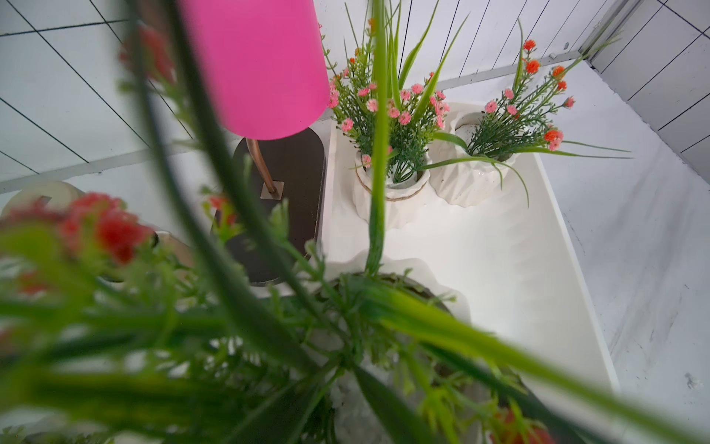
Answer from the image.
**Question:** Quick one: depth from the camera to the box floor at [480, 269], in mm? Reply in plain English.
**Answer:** The box floor at [480, 269] appears at a camera distance of 304 mm.

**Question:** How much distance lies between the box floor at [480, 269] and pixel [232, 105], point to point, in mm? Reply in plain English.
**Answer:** In the real scene, the box floor at [480, 269] and pixel [232, 105] are separated by 294 mm, point to point.

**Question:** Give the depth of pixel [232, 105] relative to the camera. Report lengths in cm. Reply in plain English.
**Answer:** From where the picture was taken, pixel [232, 105] is about 14.6 cm away.

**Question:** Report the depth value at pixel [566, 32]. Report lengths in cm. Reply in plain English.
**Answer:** Pixel [566, 32] is at a depth of 48.2 cm.

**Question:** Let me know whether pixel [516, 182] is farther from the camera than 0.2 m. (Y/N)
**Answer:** Y

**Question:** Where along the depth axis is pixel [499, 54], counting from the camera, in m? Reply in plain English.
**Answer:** From where the picture was taken, pixel [499, 54] is about 0.468 m away.

